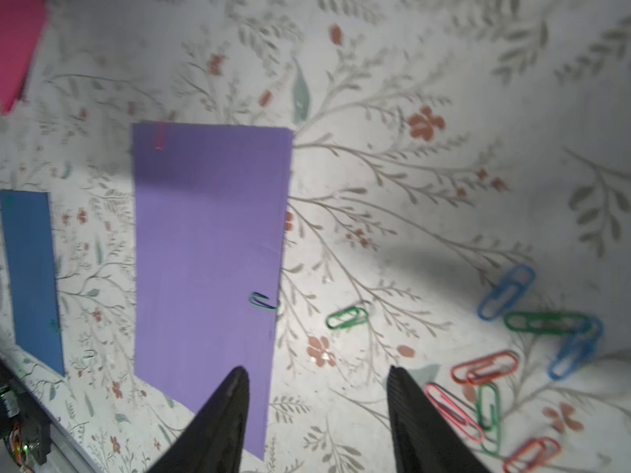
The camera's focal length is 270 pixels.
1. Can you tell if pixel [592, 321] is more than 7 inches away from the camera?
No.
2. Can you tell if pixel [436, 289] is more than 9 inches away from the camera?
No.
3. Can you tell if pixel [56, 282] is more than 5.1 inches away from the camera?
Yes.
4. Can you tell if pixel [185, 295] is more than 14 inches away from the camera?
No.
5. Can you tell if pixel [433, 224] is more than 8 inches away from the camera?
No.
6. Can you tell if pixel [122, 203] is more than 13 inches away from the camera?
No.
